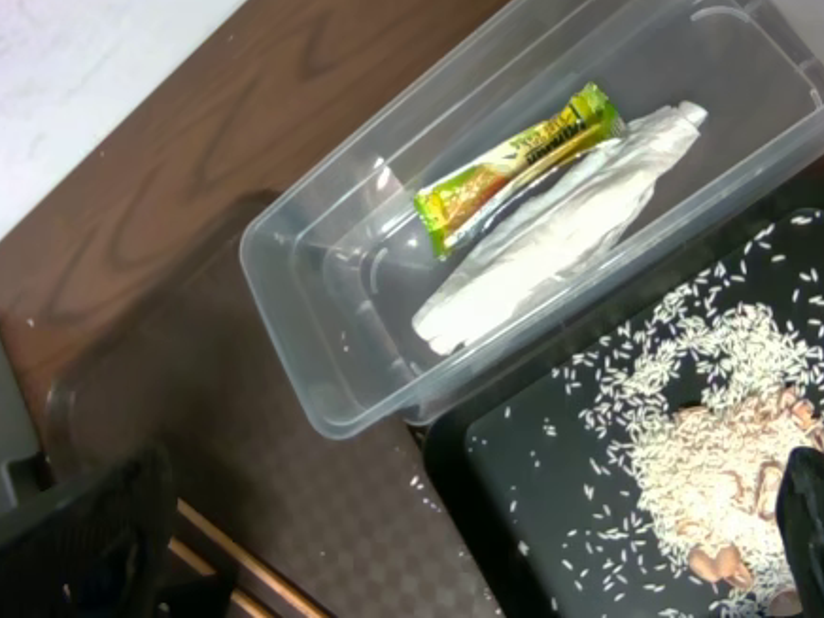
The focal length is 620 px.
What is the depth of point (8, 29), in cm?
41.5
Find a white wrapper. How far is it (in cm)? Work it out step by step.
Pixel: (560, 231)
Endpoints: (425, 341), (702, 121)
Apparent span = sqrt((702 - 425)^2 + (341 - 121)^2) = 354 px
Physical span ≈ 19.7 cm
Depth = focal length * physical span / apparent span = 620 * 19.7 / 354 = 34.5 cm
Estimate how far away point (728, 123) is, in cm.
33.8
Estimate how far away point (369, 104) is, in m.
0.43
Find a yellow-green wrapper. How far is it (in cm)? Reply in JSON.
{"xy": [513, 165], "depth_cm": 36.5}
